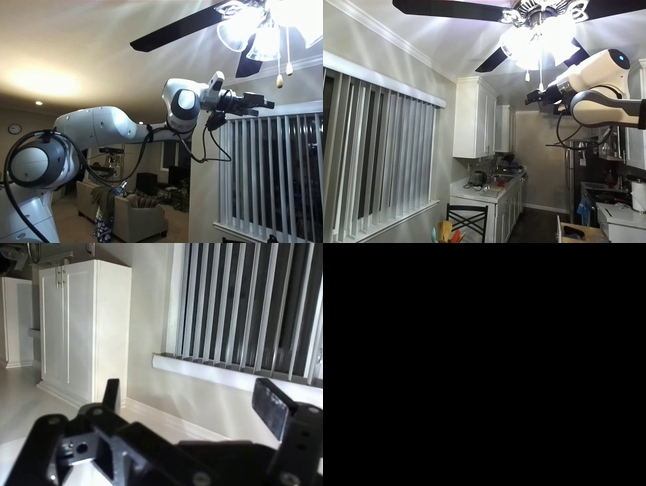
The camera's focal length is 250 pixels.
[INFO] closer one (pixel (0, 460), the wall near (195, 405)): pixel (0, 460)
[INFO] pixel (130, 371) range from camera: 6.6 feet
[INFO] closer to camera (pixel (270, 314) vs pixel (188, 422)): pixel (270, 314)
[INFO] closer to viewer pixel (159, 319) vs pixel (127, 379): pixel (159, 319)
